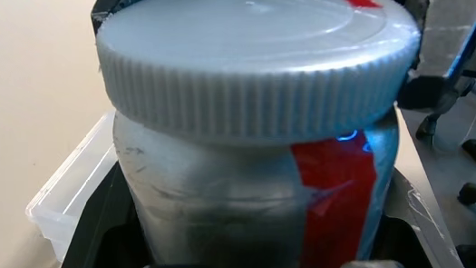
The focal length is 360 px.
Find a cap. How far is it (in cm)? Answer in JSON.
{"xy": [246, 60], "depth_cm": 5.5}
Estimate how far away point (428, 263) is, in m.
0.070
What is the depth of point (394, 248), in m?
0.081
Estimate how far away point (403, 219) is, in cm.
7.8
